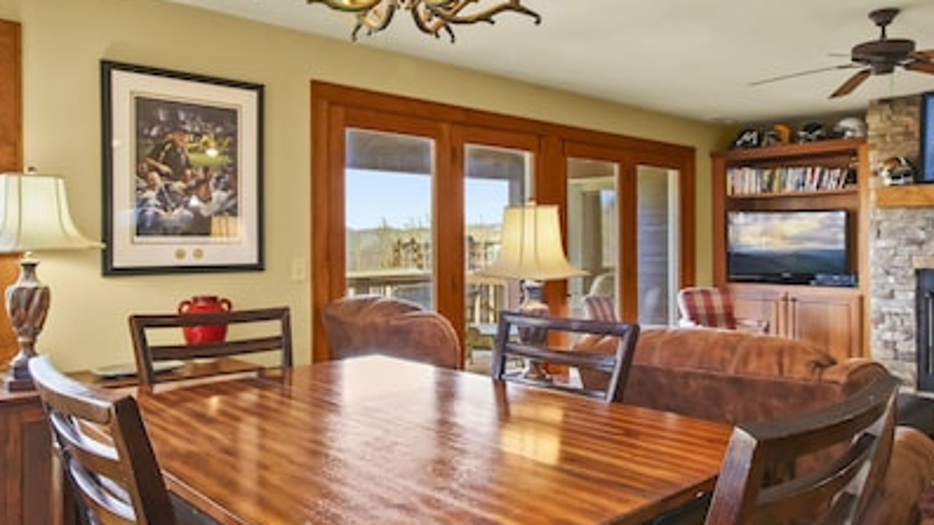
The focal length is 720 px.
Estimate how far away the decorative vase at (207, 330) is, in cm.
309.0
